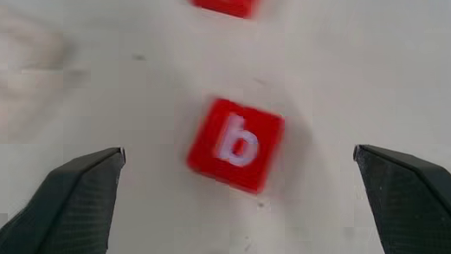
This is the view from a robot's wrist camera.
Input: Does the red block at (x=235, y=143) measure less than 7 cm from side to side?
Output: yes
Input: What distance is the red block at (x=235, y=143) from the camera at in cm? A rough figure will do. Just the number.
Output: 14
